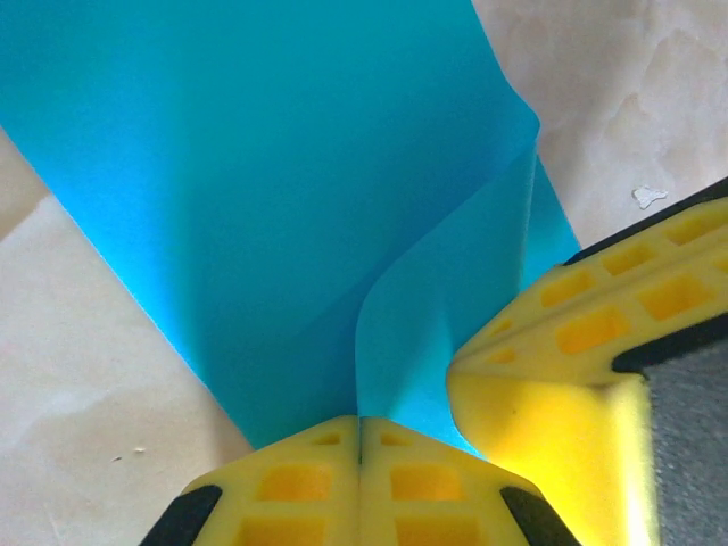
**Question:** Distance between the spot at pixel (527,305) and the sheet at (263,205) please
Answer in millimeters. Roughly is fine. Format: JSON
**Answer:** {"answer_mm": 57}

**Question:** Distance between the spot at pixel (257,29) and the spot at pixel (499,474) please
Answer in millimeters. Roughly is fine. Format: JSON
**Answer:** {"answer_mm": 88}

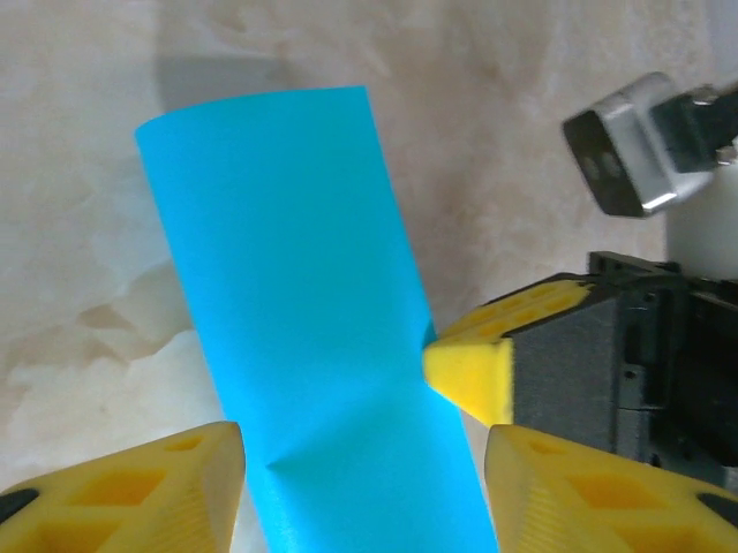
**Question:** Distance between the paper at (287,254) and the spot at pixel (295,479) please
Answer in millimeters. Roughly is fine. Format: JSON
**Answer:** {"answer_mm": 73}

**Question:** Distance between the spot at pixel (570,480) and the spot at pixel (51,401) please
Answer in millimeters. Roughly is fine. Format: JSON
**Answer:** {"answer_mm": 137}

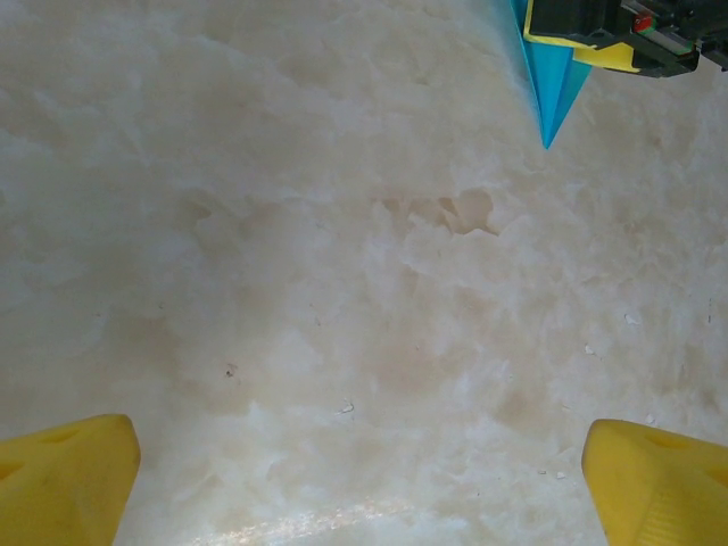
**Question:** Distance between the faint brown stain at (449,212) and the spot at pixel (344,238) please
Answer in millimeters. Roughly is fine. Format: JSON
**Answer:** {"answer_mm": 69}

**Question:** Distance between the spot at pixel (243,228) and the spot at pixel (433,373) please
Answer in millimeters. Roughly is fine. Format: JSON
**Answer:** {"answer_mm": 120}

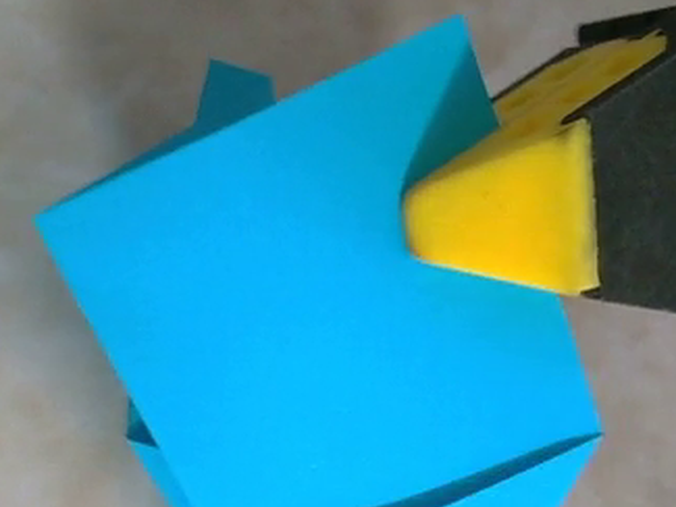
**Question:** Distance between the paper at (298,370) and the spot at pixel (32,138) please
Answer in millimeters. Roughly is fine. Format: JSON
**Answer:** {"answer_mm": 88}

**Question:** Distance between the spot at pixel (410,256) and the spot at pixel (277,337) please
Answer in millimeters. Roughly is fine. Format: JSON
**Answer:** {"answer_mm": 33}

